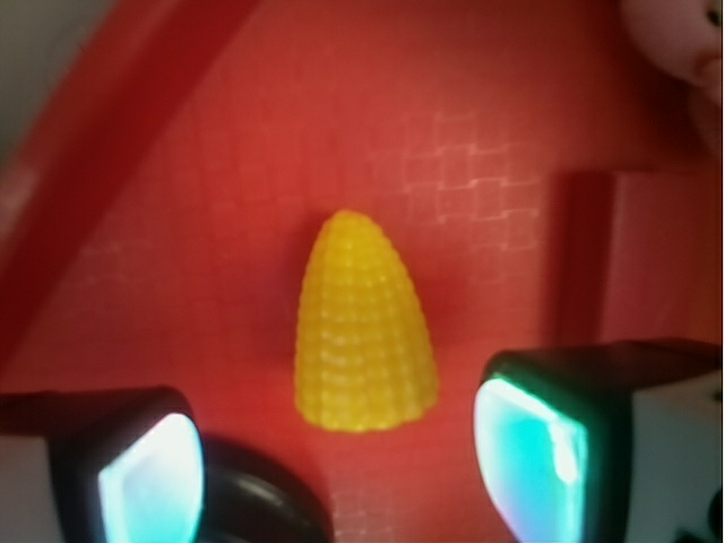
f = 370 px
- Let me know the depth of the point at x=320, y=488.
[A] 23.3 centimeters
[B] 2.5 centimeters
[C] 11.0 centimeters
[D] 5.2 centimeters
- [C]
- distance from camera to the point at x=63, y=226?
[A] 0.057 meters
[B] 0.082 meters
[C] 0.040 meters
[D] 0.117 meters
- [B]
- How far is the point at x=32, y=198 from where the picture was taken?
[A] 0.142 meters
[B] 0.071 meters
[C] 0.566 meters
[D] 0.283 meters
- [B]
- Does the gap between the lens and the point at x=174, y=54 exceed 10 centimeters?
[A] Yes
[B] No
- [B]
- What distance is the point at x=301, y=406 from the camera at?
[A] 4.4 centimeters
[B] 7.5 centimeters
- [B]
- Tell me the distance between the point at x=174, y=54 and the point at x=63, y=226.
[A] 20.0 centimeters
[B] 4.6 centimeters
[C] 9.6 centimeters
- [B]
